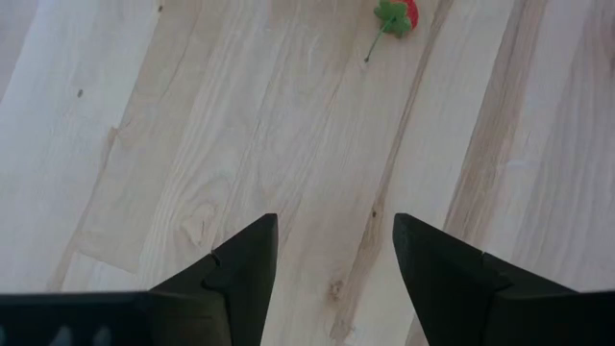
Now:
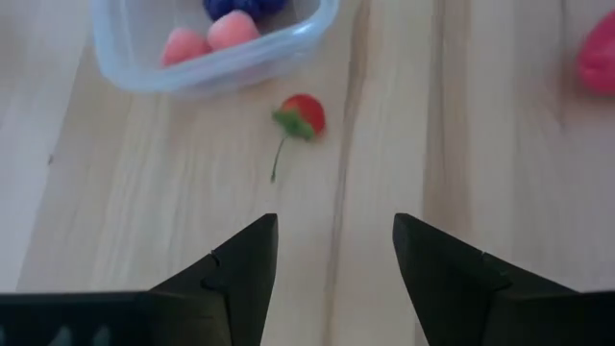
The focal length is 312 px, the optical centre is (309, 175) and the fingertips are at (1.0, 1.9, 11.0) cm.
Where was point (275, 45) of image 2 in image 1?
out of view
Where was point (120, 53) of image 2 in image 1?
out of view
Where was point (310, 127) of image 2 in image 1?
[409, 20]
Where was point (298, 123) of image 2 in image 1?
[399, 15]
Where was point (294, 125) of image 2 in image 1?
[394, 18]
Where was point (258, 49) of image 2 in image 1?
out of view
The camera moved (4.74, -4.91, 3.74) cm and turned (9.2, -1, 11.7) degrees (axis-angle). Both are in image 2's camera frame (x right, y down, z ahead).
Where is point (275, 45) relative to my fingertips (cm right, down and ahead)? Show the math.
In image 1: out of view, so can't triangulate
Depth by eye ~ 13.9 cm
Right of the camera = (x - centre x) * depth / focal length = (275 - 309) * 13.9 / 312 = -1.5 cm
Down from the camera = (y - centre y) * depth / focal length = (45 - 175) * 13.9 / 312 = -5.8 cm
From the fingertips = (right, down, depth) - fingertips = (-1.5, -5.8, 13.9) - (1.0, 1.9, 11.0) = (-2.5, -7.7, 2.9) cm
Between the fingers? no
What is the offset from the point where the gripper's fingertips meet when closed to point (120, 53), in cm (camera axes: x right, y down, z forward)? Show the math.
In image 1: out of view, so can't triangulate
Depth by eye ~ 15.3 cm
Right of the camera ~ -9.4 cm
Down from the camera ~ -6.1 cm
From the fingertips = (right, down, depth) - fingertips = (-9.4, -6.1, 15.3) - (1.0, 1.9, 11.0) = (-10.4, -8.0, 4.3) cm
Between the fingers? no
